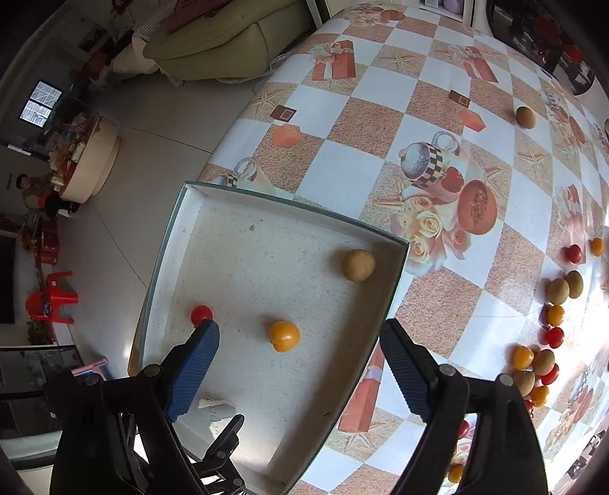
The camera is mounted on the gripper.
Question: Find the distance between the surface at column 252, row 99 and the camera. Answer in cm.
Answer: 23.7 cm

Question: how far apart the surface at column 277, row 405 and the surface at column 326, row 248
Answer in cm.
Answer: 14.8 cm

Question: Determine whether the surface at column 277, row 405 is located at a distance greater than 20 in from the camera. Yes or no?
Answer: no

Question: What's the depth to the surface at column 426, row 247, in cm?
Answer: 16.8 cm

